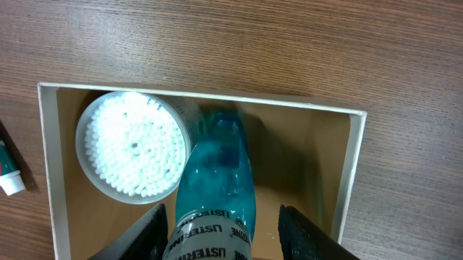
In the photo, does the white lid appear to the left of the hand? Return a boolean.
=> true
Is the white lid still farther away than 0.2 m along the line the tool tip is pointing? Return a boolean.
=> false
